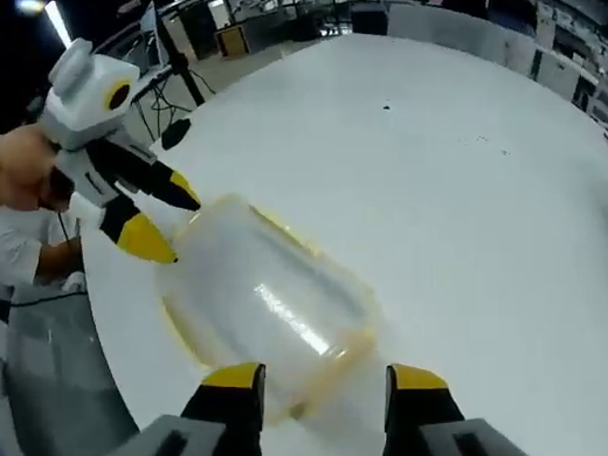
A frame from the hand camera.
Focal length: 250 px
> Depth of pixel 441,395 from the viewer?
6.6 cm
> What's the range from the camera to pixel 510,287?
17.3 cm
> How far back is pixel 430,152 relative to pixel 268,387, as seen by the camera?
11.2 cm
